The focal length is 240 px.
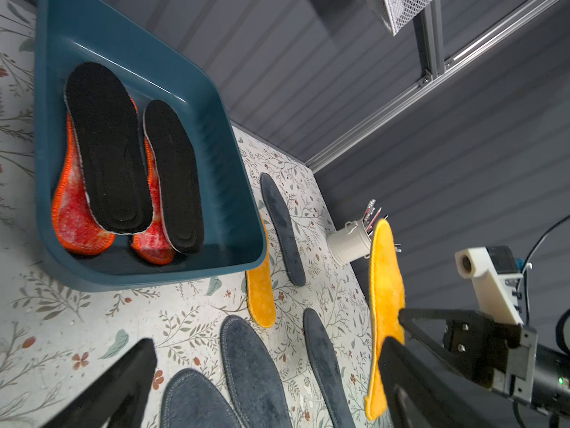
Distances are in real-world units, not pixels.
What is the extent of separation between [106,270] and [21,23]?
0.992 ft

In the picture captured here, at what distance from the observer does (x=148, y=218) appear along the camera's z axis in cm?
25.4

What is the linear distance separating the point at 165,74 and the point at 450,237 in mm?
757

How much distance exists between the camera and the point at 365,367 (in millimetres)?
559

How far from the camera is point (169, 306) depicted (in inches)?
10.28

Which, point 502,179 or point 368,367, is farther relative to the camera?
point 502,179

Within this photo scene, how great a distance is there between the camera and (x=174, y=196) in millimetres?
300

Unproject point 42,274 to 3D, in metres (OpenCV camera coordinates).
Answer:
(-0.206, 0.048, 0.186)

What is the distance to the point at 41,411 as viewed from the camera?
6.16 inches

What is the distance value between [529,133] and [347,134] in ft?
1.418

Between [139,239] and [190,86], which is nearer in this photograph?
[139,239]

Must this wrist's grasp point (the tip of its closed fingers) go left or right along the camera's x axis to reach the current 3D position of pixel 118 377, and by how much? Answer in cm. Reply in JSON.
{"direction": "left", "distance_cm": 4.3}

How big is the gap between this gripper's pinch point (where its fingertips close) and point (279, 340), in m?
0.315

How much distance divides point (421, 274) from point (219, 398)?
63.7 centimetres

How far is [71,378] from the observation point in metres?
0.175

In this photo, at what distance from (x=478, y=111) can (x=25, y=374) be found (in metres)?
0.932

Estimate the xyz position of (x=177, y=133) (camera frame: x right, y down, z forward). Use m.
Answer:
(-0.167, -0.115, 0.356)

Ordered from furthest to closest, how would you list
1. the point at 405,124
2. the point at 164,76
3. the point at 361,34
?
the point at 405,124 > the point at 361,34 > the point at 164,76

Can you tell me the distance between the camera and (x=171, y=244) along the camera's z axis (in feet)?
0.878

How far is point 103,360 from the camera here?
19.5 centimetres

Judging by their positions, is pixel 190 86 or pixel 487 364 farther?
pixel 190 86

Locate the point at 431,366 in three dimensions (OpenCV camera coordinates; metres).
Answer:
(0.382, 0.377, 0.666)

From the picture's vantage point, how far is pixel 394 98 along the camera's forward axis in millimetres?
767

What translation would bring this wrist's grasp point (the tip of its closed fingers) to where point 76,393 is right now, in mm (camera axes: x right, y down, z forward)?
(-156, 82, 79)

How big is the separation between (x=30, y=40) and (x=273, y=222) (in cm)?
43.1

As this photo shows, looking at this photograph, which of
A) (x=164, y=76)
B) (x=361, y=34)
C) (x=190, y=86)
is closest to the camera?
(x=164, y=76)

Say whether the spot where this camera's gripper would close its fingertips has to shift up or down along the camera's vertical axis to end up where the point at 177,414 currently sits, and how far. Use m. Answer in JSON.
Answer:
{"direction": "down", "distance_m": 0.128}
